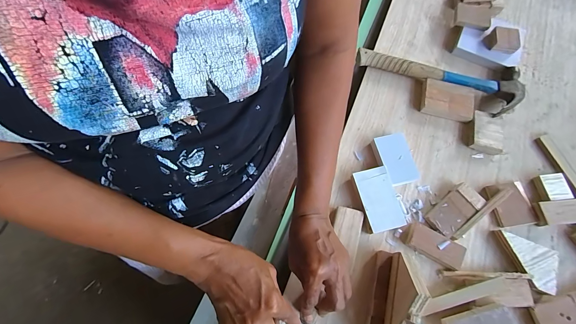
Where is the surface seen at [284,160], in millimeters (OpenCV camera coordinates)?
(-6, -2, 503)

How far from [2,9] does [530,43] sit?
0.733 m

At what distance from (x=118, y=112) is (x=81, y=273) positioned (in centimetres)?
121.7

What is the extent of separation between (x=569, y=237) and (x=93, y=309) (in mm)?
1352

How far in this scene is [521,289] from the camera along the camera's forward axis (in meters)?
0.371

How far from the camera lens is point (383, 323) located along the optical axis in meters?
0.353

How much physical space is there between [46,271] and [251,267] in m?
1.230

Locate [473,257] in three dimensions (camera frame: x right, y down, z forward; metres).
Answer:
(0.270, 0.139, 0.403)

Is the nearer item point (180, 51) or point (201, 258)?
point (180, 51)

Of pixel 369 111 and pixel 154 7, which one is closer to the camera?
pixel 154 7

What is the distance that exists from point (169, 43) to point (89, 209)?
18.0 centimetres

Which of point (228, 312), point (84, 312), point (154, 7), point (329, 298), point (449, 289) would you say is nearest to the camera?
point (154, 7)

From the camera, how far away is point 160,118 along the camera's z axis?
0.183m

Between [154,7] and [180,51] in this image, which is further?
[180,51]

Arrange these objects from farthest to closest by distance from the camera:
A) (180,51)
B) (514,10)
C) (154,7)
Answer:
(514,10), (180,51), (154,7)

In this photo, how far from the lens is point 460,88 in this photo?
0.477 m

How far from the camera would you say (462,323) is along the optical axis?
1.141ft

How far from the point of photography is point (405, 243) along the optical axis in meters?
0.401

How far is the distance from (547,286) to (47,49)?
22.29 inches

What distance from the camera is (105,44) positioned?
14.1 centimetres

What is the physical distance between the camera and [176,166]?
0.767 feet

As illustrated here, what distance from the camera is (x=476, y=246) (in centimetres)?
40.8

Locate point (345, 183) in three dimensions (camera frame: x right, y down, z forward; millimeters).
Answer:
(91, 34, 436)
